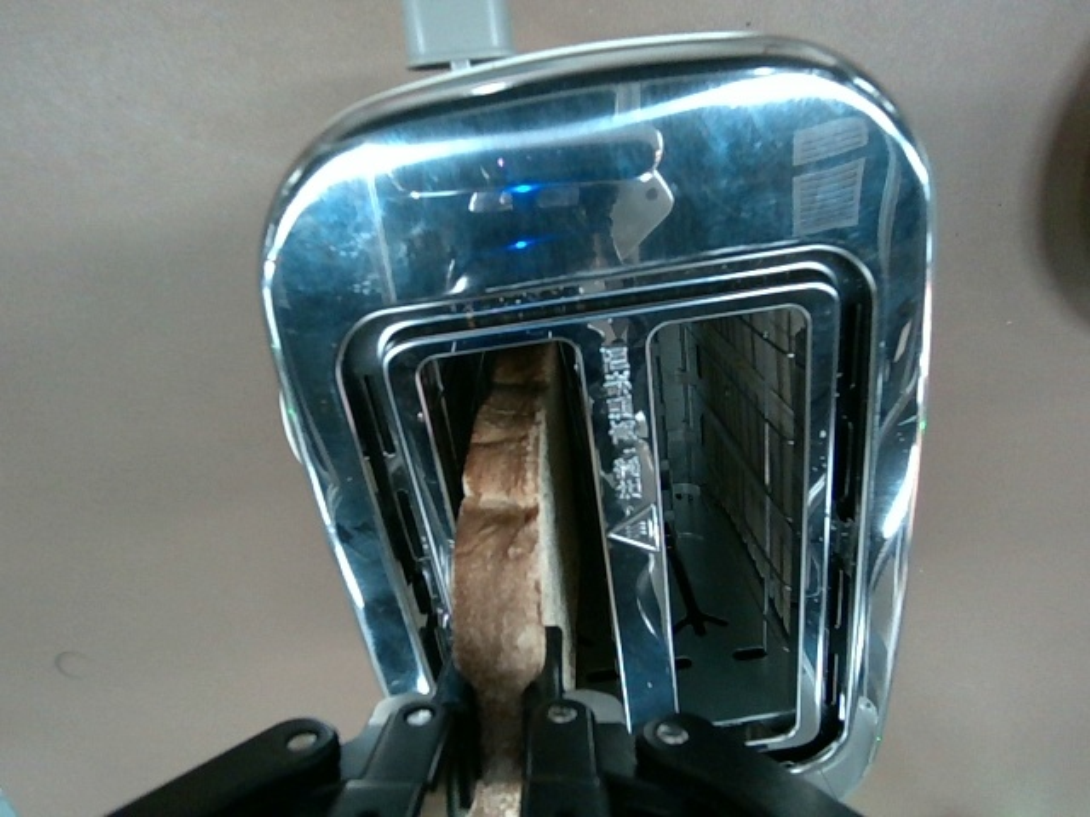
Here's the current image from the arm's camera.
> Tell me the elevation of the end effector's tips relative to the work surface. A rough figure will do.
The tips are 0.20 m up.
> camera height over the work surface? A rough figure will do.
The camera is at 0.32 m.
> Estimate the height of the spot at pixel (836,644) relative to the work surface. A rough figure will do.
It's 0.18 m up.
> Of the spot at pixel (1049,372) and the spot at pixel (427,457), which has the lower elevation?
It's the spot at pixel (1049,372).
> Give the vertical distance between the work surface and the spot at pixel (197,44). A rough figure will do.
It's 0.00 m up.
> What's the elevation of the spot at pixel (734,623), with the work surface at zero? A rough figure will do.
Its height is 0.15 m.
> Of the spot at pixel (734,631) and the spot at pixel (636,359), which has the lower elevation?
The spot at pixel (734,631) is lower.
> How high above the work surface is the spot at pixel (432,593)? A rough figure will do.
It's 0.18 m up.
